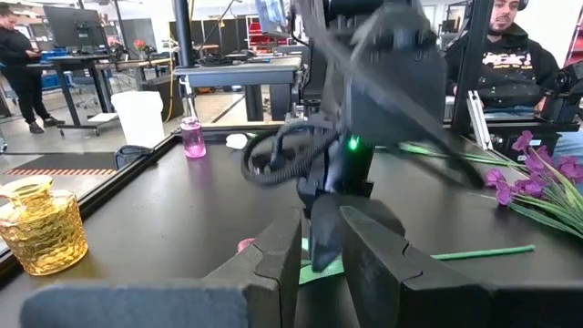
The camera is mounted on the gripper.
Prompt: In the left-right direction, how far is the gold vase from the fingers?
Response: Left 27.3 cm.

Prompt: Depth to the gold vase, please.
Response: Roughly 30.3 cm.

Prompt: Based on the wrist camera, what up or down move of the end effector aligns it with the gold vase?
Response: Down 10.4 cm.

